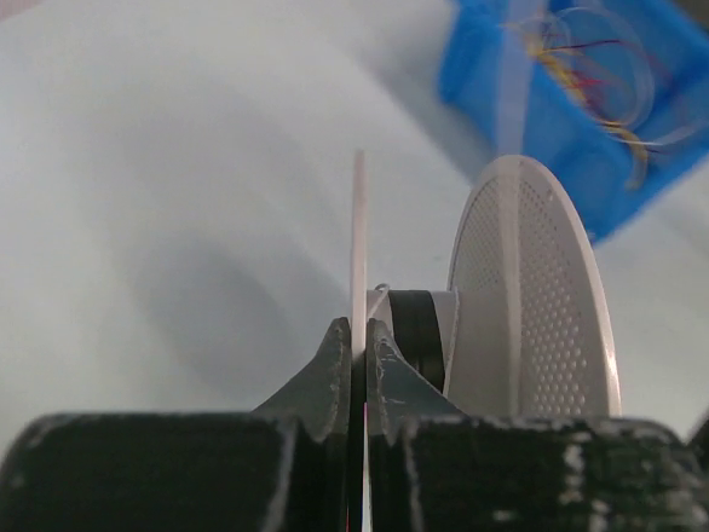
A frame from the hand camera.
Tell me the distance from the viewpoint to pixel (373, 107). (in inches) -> 18.2 in.
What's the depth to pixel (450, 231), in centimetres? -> 42.5 cm.
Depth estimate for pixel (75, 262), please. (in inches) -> 15.3 in.
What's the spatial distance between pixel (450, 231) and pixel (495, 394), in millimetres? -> 263 mm.
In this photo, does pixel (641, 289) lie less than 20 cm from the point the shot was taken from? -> No.
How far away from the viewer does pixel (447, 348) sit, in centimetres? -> 19.1 cm.
